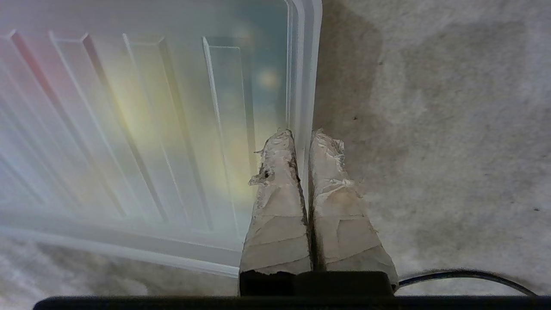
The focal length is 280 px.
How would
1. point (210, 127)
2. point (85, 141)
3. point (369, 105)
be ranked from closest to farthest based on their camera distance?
point (369, 105) < point (210, 127) < point (85, 141)

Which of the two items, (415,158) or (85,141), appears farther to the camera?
(85,141)

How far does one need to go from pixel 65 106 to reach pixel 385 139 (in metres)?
0.27

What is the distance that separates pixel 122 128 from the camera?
0.808 ft

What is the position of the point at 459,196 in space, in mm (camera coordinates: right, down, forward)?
(142, 31, 210)

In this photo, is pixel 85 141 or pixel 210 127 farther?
pixel 85 141

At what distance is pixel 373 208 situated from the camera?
9.38 inches

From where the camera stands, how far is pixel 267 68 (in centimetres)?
18.4

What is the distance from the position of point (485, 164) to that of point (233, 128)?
18.6 cm

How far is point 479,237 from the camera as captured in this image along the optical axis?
0.747 ft

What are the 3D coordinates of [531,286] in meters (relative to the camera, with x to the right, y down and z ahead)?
(0.231, 0.118, 0.245)

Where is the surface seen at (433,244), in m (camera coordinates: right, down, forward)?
(0.142, 0.079, 0.245)

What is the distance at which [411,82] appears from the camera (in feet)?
0.56

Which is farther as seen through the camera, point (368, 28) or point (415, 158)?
point (415, 158)

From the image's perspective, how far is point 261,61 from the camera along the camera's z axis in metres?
0.18

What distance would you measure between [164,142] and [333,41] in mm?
164

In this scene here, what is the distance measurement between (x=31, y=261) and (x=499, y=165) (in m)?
0.69

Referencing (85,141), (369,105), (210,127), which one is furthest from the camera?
(85,141)

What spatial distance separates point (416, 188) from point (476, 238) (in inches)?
2.93

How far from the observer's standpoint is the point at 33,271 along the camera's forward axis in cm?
51.7

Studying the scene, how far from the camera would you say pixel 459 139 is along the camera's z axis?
0.608 feet

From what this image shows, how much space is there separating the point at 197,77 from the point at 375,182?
160 millimetres

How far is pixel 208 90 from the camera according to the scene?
0.679ft
